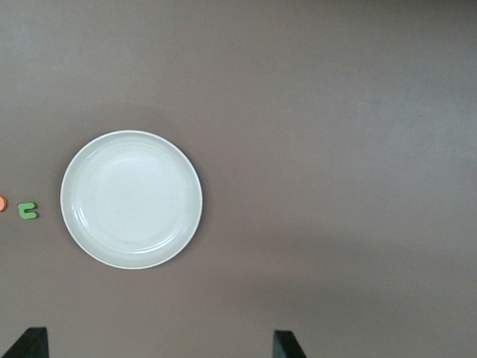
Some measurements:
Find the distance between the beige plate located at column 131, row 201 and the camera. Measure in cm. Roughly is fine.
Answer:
55
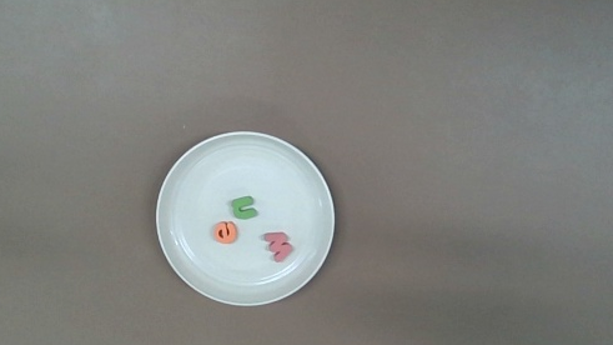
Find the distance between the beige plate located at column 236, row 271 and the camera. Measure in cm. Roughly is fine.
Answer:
57
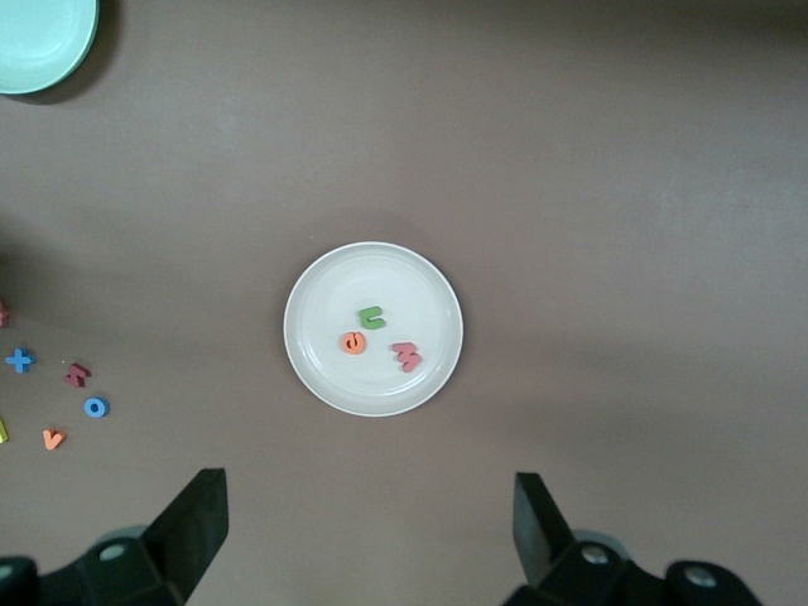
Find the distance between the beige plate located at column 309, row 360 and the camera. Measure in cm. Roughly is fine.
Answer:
56
